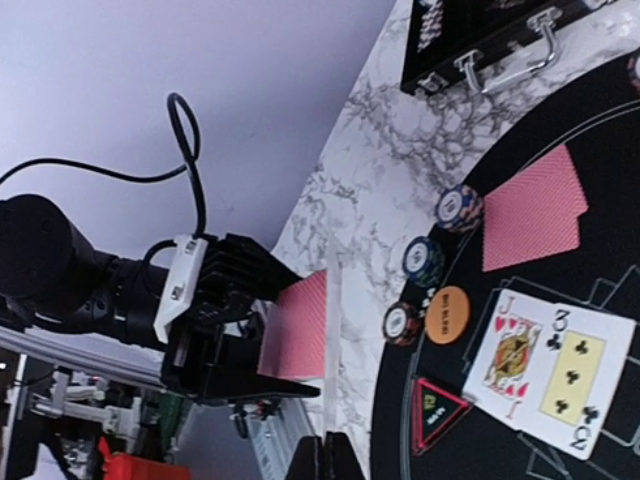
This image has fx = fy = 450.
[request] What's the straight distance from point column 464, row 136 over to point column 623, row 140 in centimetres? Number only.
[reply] 17.9
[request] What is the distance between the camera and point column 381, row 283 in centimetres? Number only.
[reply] 46.9
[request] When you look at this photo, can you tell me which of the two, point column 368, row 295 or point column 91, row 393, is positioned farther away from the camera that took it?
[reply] point column 91, row 393
